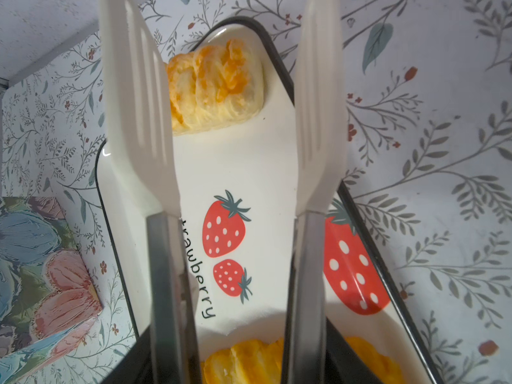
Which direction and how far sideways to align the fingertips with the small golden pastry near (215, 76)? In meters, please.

0.018 to the left

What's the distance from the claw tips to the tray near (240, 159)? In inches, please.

5.1

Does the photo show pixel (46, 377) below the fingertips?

yes

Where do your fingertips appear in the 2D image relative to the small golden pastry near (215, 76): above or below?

below

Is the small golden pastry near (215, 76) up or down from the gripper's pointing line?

up

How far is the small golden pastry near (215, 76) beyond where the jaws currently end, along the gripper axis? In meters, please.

0.118

